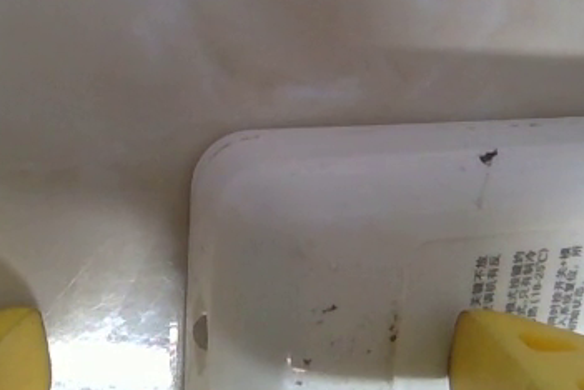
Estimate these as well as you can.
> Would shifting the remote control at column 388, row 264 to the left, in the camera's view, reduce its clearance from the printed label at column 529, row 285?
No.
> To push the remote control at column 388, row 264 off the farther of the photo's left and right edges, which side of it do I poke, left or right?
Right.
> Would turning the camera to the left make the printed label at column 529, row 285 drift toward the edge of the frame?
Yes.
